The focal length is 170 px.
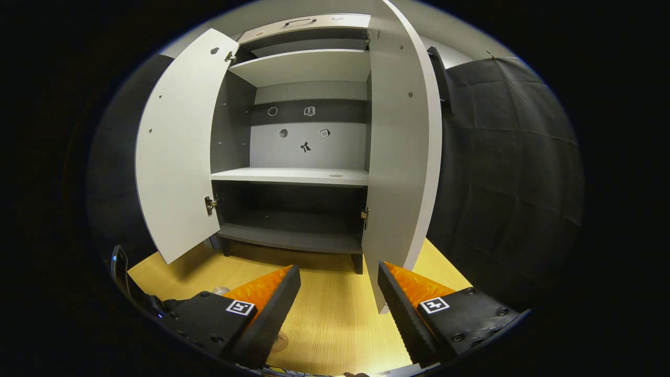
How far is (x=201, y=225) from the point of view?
0.388 metres

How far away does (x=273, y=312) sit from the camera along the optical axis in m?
0.071

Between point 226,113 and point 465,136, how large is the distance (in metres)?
1.246

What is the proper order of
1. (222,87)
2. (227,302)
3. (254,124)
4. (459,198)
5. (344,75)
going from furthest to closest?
(459,198) → (254,124) → (344,75) → (222,87) → (227,302)

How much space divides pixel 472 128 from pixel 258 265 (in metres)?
1.365

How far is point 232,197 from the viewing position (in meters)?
0.585

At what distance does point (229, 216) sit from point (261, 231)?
0.546ft

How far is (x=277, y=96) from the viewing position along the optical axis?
558 millimetres

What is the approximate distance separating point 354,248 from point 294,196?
0.367 m

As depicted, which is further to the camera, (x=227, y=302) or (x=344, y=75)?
(x=344, y=75)

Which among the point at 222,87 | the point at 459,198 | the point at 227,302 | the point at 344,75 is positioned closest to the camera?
the point at 227,302

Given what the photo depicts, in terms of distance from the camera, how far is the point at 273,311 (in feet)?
0.234

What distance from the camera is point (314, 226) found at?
0.613m

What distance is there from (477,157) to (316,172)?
0.913 meters

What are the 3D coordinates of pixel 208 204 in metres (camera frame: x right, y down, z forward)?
(-0.403, 0.044, 0.420)

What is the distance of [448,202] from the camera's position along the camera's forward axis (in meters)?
0.956

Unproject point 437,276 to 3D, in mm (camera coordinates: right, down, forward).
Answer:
(361, 338, 446)

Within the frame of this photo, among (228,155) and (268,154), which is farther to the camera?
(268,154)

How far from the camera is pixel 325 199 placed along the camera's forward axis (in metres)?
0.708

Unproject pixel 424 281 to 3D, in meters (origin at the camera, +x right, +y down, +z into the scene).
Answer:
(0.064, 0.073, 0.094)

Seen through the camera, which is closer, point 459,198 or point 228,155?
point 228,155

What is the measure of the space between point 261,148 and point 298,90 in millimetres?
311

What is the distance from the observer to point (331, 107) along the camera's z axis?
1.863 ft
